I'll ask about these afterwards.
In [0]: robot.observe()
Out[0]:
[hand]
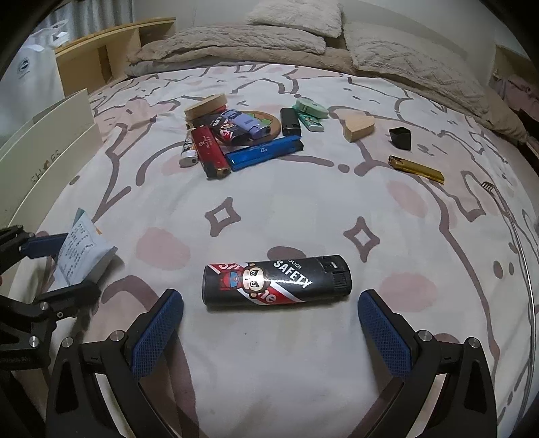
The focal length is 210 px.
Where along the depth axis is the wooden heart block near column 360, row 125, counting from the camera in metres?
0.223 metres
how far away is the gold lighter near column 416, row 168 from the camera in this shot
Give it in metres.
0.185 metres
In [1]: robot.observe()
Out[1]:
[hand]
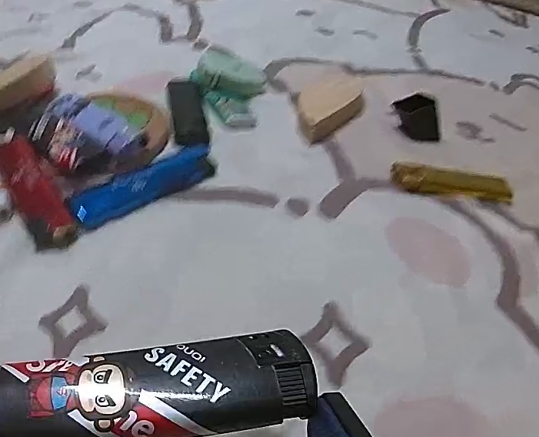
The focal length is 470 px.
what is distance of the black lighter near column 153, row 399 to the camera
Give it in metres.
0.100 metres
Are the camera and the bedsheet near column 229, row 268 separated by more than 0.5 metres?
nope
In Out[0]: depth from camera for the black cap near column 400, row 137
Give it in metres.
0.215 metres
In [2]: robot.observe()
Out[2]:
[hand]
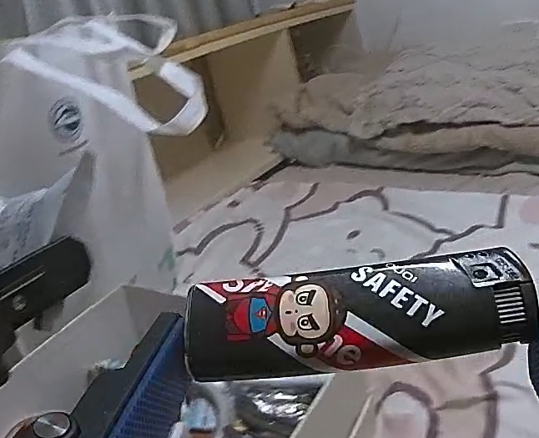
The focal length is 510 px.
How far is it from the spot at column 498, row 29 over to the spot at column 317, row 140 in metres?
0.562 metres
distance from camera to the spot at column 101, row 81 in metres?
0.447 metres
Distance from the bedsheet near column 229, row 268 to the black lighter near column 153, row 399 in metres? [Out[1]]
0.099 metres
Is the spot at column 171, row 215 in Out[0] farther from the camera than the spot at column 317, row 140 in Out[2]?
nope
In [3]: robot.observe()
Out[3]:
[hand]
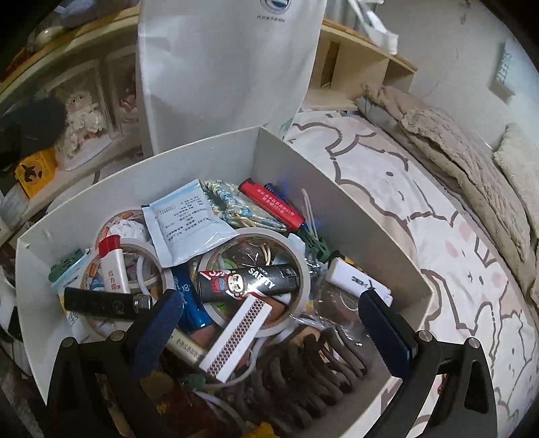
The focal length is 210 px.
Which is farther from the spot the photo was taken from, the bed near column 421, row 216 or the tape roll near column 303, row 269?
the bed
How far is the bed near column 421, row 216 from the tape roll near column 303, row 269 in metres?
0.357 metres
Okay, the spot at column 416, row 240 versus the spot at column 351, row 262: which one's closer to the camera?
the spot at column 351, row 262
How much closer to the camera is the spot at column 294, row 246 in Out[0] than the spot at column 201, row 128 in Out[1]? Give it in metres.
0.140 metres
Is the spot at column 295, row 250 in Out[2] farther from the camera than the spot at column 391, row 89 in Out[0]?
yep
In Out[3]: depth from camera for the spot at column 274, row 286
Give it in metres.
0.157 metres
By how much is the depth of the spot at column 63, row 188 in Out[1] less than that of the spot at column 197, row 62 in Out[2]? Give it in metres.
0.981 metres
